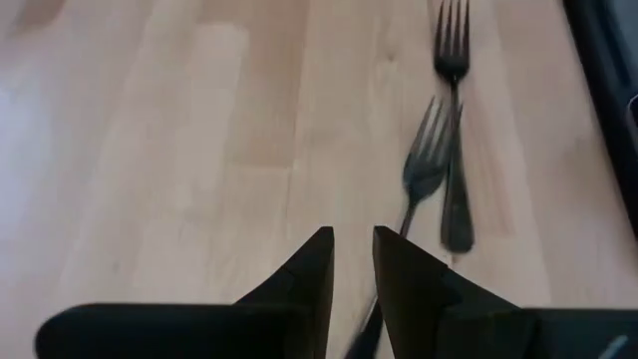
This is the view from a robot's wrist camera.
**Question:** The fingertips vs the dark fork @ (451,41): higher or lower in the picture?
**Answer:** Lower.

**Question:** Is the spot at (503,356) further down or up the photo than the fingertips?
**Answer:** Down.

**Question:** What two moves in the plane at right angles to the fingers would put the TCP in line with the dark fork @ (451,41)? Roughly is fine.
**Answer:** 8 centimeters to the right, then 7 centimeters up.

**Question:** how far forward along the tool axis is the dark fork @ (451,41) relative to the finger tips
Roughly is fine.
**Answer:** 15 centimeters.

